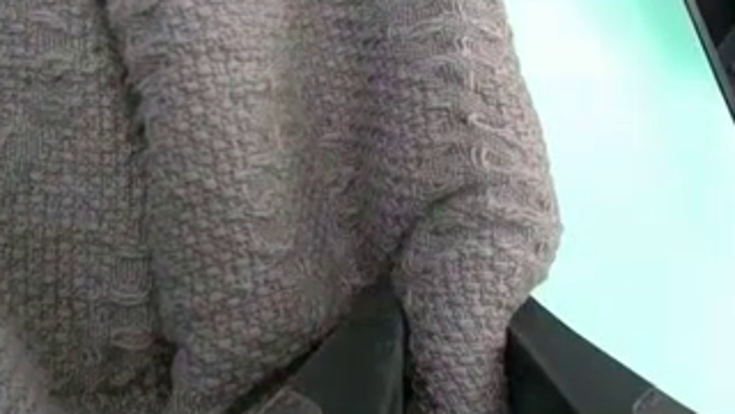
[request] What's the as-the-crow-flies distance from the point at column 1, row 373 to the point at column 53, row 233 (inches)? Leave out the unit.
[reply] 0.8
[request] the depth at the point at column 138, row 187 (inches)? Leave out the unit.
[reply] 4.1
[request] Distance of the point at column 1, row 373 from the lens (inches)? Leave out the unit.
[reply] 3.8
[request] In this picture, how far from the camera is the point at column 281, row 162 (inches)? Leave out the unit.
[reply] 4.2
